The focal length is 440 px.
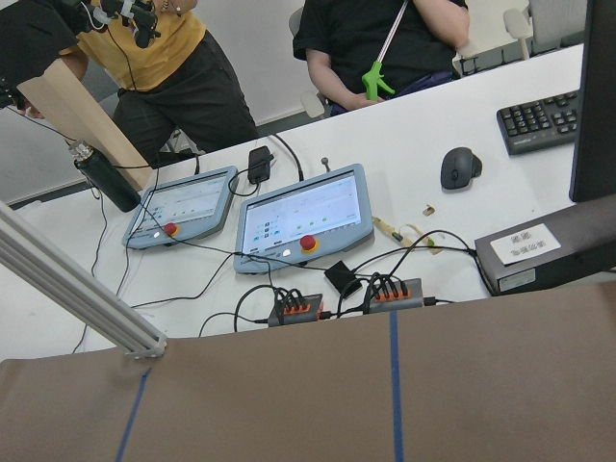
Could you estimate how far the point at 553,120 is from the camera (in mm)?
838

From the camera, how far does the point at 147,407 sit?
656 mm

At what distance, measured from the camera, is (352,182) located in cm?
92.5

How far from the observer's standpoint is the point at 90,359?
771 millimetres

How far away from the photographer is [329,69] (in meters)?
1.52

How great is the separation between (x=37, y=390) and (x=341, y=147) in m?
0.79

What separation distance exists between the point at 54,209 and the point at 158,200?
0.52 m

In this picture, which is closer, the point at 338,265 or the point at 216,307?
the point at 338,265

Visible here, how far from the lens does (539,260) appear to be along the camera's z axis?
60.8cm

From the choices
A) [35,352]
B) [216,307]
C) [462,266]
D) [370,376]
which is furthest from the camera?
[35,352]

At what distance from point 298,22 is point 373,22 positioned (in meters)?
0.31

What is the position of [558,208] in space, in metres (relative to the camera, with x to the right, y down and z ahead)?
(0.410, -0.035, 0.731)

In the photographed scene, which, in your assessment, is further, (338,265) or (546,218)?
(338,265)

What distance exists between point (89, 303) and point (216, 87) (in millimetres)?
1099

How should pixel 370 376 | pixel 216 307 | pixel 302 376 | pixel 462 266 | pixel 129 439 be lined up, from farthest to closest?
pixel 216 307 → pixel 462 266 → pixel 129 439 → pixel 302 376 → pixel 370 376

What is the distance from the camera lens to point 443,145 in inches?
36.86

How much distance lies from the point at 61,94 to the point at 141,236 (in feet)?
1.34

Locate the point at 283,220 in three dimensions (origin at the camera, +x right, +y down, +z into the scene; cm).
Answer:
(-5.4, -1.8, 93.5)

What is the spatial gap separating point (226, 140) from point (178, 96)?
8.54 inches

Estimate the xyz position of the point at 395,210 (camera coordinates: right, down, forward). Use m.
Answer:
(0.168, -0.038, 0.869)

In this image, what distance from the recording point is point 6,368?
844 millimetres

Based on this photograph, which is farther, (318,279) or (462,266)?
(318,279)

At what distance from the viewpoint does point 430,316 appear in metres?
0.58
